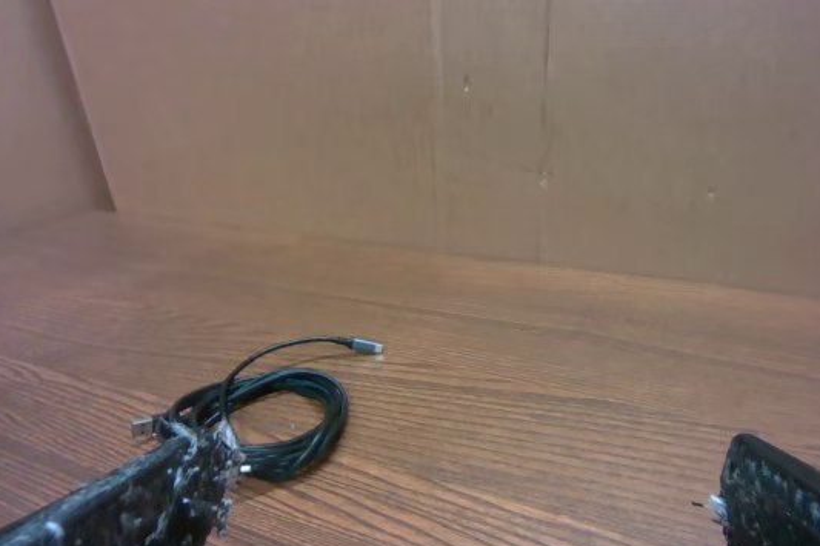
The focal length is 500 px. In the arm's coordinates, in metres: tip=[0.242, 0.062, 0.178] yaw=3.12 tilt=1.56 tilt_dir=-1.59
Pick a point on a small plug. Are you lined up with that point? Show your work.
Small plug: at (360, 345)
Where the gripper would land if it went straight down: below the picture
Gap right in the picture ≈ -0.121 m
Gap up in the picture ≈ 0.329 m
Picture right, in the arm's axes = (cos(yaw), sin(yaw)) = (cos(3.12), sin(3.12)) = (-1.000, 0.022)
Picture up, in the arm's axes = (-sin(yaw), cos(yaw)) = (-0.022, -1.000)
Move = gap right · picture right + gap up · picture up = -0.121 · (-1.000, 0.022) + 0.329 · (-0.022, -1.000) = (0.114, -0.332) m
Goal = tip + move = (0.242, 0.062) + (0.114, -0.332) = (0.356, -0.270) m
Distance to move = √(0.114² + (-0.332)²) = 0.351 m
Lined up (within 0.02 m)? 0.351 ≥ 0.02, so no
